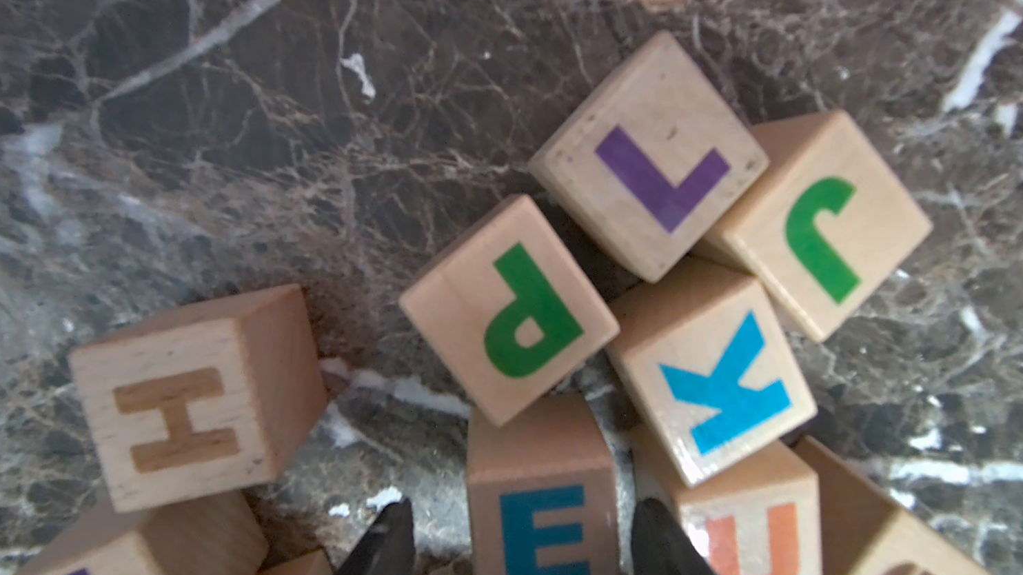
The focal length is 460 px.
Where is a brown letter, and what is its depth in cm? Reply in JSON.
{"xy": [165, 395], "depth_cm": 8.1}
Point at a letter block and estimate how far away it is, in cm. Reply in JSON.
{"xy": [653, 156], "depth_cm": 8.0}
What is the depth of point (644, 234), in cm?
8.2
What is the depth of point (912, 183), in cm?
11.5
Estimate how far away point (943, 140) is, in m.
0.115
